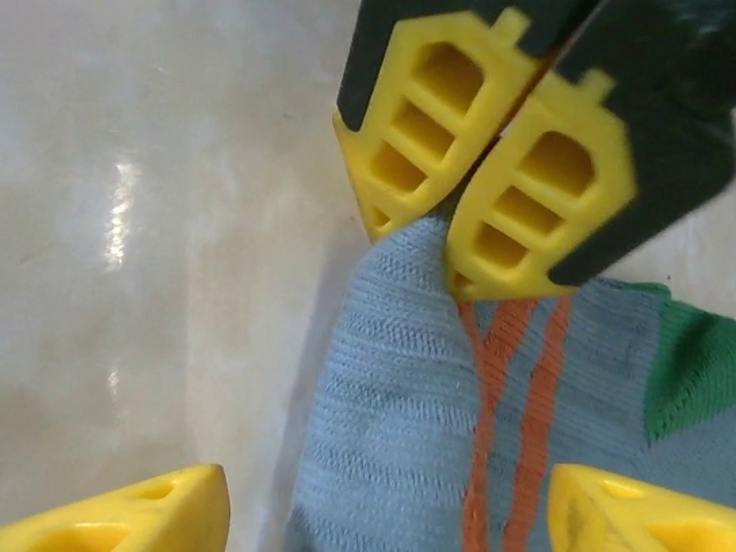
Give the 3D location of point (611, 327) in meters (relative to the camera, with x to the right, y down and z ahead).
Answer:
(0.070, 0.015, 0.151)

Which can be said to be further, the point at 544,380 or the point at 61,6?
the point at 544,380

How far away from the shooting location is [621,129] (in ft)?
0.204

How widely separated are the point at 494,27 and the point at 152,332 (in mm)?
80

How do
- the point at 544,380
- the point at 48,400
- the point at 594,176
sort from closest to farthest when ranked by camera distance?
the point at 594,176 → the point at 48,400 → the point at 544,380

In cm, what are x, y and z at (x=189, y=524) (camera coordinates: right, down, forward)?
(-2.4, 3.3, 7.1)

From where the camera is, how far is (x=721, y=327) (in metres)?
0.155

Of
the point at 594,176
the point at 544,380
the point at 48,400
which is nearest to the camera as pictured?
the point at 594,176

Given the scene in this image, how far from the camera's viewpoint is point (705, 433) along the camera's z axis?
166 millimetres

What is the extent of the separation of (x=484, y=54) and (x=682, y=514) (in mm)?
68

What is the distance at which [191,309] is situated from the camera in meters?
0.108

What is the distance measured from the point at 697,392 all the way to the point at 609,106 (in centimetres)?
12.8

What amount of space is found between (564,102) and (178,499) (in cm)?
7.3

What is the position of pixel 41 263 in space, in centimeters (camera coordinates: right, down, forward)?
(-5.8, -0.2, 9.6)

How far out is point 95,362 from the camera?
0.099 m

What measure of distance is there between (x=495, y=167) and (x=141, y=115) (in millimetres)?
70

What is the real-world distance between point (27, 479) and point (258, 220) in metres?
0.063

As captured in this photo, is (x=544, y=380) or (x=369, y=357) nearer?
(x=369, y=357)

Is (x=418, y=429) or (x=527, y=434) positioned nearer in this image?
(x=418, y=429)

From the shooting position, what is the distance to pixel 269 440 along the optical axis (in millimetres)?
113

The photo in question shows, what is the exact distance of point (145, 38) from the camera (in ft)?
0.350

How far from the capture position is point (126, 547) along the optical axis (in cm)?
6.2

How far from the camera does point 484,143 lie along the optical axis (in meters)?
0.077
